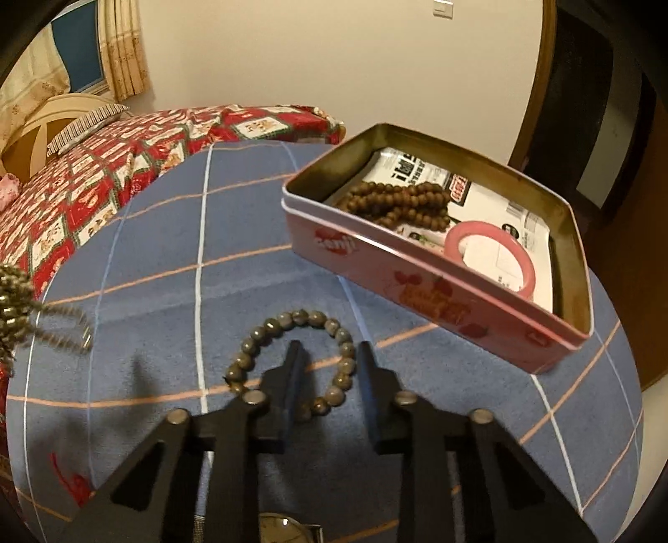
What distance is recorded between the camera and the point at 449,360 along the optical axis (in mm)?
122

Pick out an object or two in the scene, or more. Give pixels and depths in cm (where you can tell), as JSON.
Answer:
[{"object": "grey-green bead bracelet", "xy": [267, 330]}, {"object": "pink tin", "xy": [418, 293], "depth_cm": 12.7}, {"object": "watch", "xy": [284, 526]}, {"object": "pink bangle", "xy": [489, 259]}]

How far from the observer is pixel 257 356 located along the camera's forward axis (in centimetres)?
12.4

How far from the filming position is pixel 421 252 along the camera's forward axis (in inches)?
4.32

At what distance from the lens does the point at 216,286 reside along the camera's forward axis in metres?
0.151

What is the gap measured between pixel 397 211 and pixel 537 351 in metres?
0.129

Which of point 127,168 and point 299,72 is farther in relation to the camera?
point 299,72

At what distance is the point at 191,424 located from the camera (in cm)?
6.5

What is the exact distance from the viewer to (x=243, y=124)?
352 mm

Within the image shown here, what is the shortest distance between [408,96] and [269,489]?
134.6 cm

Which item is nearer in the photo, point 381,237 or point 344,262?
point 381,237

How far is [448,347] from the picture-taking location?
0.126 meters

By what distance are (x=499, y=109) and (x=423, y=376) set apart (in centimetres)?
121.9

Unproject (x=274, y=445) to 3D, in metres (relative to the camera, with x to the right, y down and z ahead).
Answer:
(-0.015, 0.048, 0.064)

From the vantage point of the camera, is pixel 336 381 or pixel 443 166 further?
pixel 443 166

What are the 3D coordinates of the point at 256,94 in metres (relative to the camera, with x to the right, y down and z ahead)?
(-0.460, -1.257, 1.302)

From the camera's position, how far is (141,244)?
0.559 ft

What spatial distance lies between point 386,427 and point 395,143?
23.7 centimetres
